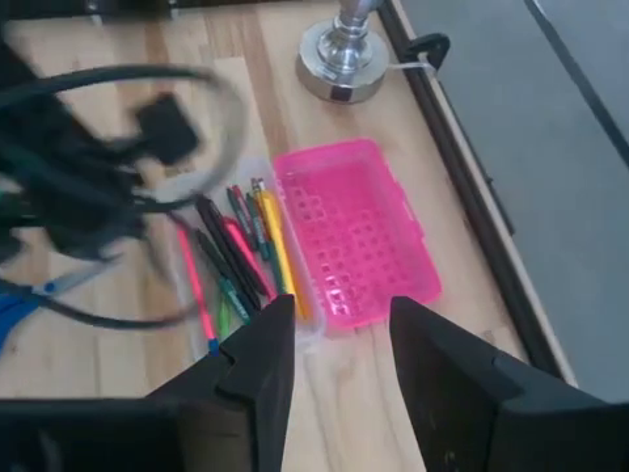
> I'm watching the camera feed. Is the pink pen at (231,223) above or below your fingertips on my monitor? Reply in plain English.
In the picture, the pink pen at (231,223) is above the fingertips.
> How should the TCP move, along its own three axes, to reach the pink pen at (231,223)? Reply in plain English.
Using the gripper's own axes, the move from the fingertips to the pink pen at (231,223) is 94 mm left, 96 mm down and 360 mm forward.
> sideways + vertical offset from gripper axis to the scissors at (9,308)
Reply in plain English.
To center the scissors at (9,308) on the tool axis, the gripper moves 306 mm left and 157 mm down.
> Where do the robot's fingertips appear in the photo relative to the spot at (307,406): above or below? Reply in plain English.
In the photo, the robot's fingertips are above the spot at (307,406).
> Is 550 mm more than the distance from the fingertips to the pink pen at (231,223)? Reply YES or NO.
YES.
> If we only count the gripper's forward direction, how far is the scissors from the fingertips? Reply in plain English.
Along the gripper's pointing direction, the scissors lie ahead of the fingertips by 275 mm.
